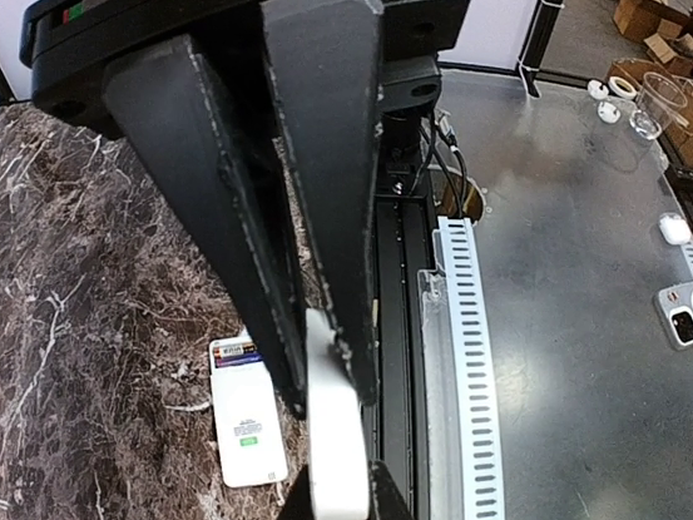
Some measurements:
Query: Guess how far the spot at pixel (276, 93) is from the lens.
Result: The camera depth at the spot at pixel (276, 93) is 66 mm.
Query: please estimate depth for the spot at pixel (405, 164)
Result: Judging by eye, the spot at pixel (405, 164) is 508 mm from the camera.
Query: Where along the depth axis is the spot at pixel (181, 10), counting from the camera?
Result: The spot at pixel (181, 10) appears at a camera distance of 62 mm.
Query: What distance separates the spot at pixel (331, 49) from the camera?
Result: Judging by eye, the spot at pixel (331, 49) is 63 mm from the camera.
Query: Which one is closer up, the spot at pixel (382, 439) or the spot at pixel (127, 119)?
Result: Comparing how far the spot at pixel (382, 439) and the spot at pixel (127, 119) are from the camera, the nearer is the spot at pixel (127, 119).
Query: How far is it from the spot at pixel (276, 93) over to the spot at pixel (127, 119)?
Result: The spot at pixel (276, 93) and the spot at pixel (127, 119) sit about 27 mm from each other.
